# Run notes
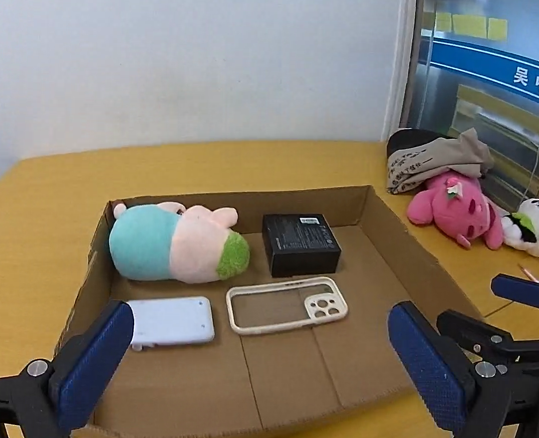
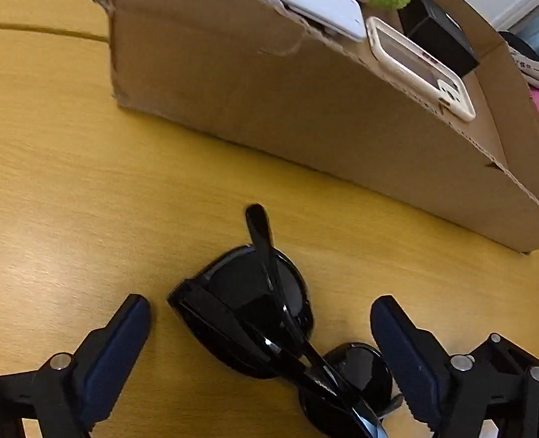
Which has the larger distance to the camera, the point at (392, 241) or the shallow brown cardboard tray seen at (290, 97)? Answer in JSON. {"estimate": "point at (392, 241)"}
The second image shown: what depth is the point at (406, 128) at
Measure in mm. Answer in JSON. {"estimate_mm": 110}
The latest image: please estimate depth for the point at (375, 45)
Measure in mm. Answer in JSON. {"estimate_mm": 231}
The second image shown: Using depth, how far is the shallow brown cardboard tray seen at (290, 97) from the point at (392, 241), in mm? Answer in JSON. {"estimate_mm": 120}
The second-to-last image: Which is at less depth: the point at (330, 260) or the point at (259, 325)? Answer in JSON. {"estimate": "point at (259, 325)"}
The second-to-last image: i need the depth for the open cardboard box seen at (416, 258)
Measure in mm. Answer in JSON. {"estimate_mm": 406}
